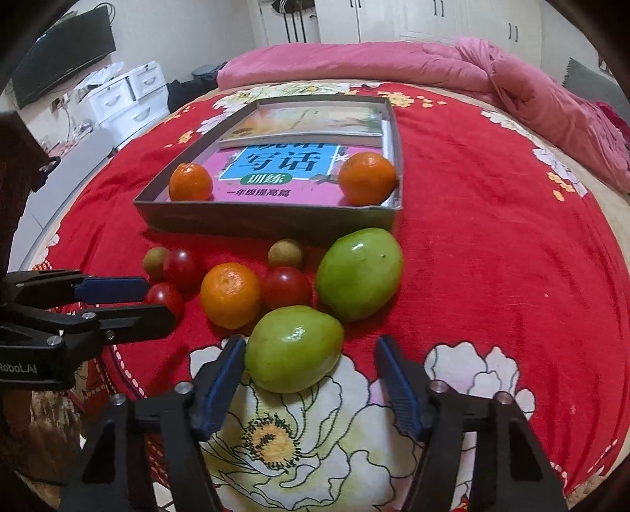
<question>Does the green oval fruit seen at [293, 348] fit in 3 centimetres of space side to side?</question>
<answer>No.</answer>
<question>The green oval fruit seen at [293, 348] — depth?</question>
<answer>10.2 centimetres.</answer>
